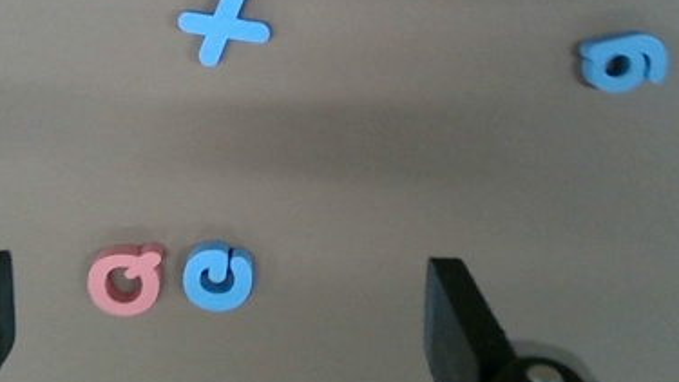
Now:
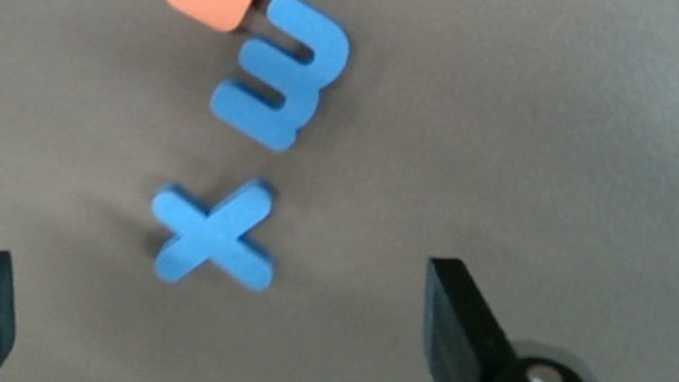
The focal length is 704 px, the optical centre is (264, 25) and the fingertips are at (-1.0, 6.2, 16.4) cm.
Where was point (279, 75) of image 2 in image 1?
out of view
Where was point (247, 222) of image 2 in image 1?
[237, 5]
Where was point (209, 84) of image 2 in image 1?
out of view
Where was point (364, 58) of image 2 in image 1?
out of view
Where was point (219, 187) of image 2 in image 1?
out of view
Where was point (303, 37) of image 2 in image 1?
out of view
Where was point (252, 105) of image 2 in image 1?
out of view
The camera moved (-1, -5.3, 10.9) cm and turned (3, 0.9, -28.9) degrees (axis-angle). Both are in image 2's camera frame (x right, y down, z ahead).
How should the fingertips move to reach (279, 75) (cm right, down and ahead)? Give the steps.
In image 1: out of view, so can't triangulate
Depth ≈ 18.1 cm
Right of the camera = (x − centre x) × depth / focal length = (279 − 264) × 18.1 / 704 = 0.4 cm
Down from the camera = (y − centre y) × depth / focal length = (75 − 25) × 18.1 / 704 = 1.3 cm
From the fingertips = (right, down, depth) − fingertips = (0.4, 1.3, 18.1) − (-1.0, 6.2, 16.4) = (1.4, -4.9, 1.7) cm
If I closed now, would that point be between the fingertips? no
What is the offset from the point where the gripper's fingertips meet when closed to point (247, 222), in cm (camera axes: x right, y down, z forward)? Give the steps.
In image 1: (237, 5)
Lens distortion: small
Corrected for the turn = (237, 5) rotated by (-3, -0.9, 28.9) degrees = (230, 27)
Shift in y = 27 − 222 = -195 px
Pixels from centre = 27 − 25 = 2 px
Depth = (focal length × move down − pixels from centre × move ahead) / shift = (704 × (-5.3) − 2 × 10.9) / (-195) = (-3731.2 − 21.8) / (-195) = -3753 / (-195) = 19.2 cm
Right of the camera = (x − centre x) × depth / focal length = (247 − 264) × 19.2 / 704 = -0.5 cm
Down from the camera = (y − centre y) × depth / focal length = (222 − 25) × 19.2 / 704 = 5.4 cm
From the fingertips = (right, down, depth) − fingertips = (-0.5, 5.4, 19.2) − (-1.0, 6.2, 16.4) = (0.5, -0.8, 2.8) cm
If I closed now, would that point be between the fingertips? no
